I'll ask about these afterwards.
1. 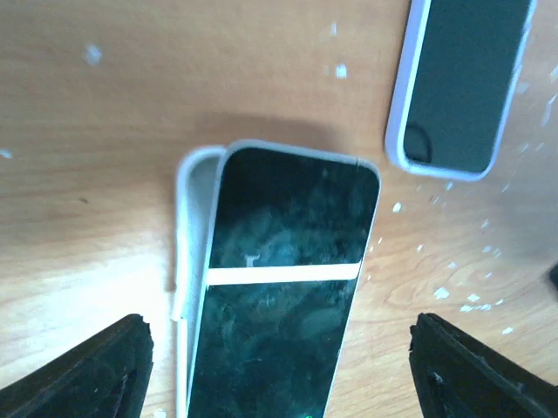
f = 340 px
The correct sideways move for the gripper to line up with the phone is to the right.
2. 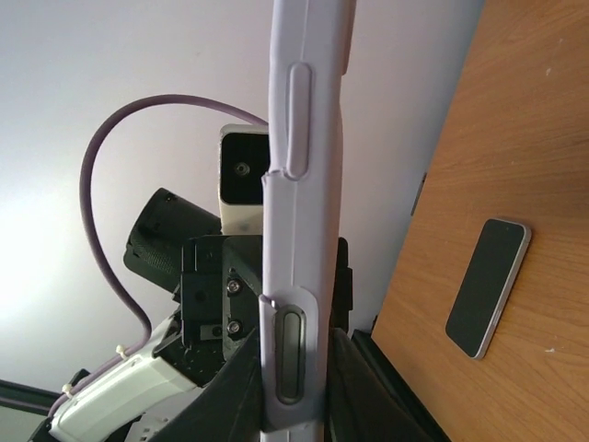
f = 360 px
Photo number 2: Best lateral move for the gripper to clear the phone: left.
